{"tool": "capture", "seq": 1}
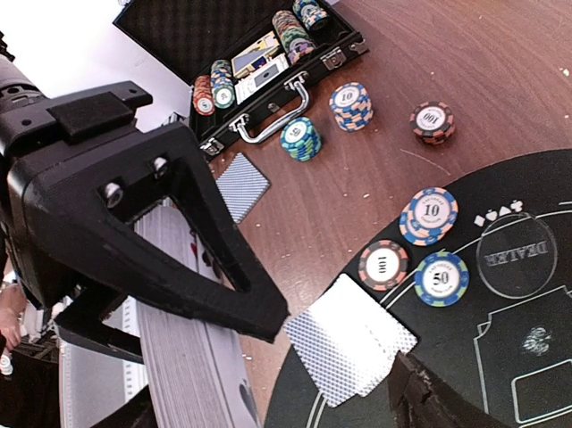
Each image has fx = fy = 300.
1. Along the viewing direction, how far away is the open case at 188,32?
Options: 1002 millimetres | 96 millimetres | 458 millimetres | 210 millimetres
458 millimetres
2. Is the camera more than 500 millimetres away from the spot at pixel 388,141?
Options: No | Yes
No
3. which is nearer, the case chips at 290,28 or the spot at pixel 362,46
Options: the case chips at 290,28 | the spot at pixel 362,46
the spot at pixel 362,46
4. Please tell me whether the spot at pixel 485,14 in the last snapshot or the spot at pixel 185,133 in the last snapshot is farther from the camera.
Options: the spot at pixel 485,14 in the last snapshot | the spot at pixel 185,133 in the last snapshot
the spot at pixel 485,14 in the last snapshot
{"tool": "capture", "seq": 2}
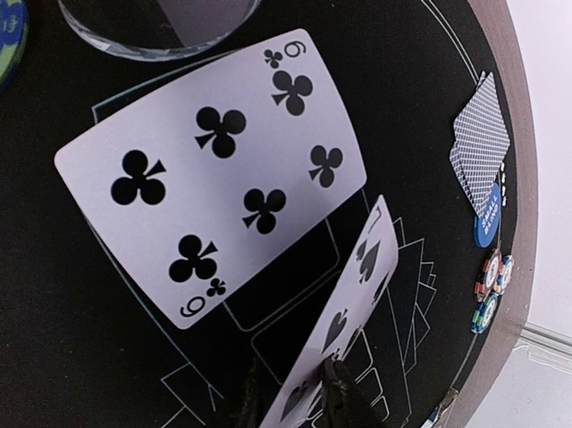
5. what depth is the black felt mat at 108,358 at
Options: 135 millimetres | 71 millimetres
71 millimetres
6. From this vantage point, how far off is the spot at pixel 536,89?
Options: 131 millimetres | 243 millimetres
243 millimetres
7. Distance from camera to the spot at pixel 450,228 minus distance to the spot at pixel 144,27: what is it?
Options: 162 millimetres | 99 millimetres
99 millimetres
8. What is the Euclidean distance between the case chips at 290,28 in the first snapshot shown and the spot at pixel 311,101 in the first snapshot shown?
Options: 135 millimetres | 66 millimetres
135 millimetres
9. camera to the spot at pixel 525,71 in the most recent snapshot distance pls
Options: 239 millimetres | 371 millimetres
239 millimetres
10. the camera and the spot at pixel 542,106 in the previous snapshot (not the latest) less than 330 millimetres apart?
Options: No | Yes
Yes
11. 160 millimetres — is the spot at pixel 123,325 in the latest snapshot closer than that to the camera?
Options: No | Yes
Yes
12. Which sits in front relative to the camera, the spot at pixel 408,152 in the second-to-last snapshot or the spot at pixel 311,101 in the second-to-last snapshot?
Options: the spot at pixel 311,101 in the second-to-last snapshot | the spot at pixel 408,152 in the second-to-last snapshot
the spot at pixel 408,152 in the second-to-last snapshot
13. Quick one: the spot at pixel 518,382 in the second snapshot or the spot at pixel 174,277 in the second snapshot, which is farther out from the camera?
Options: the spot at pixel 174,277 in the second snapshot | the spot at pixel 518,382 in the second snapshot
the spot at pixel 518,382 in the second snapshot
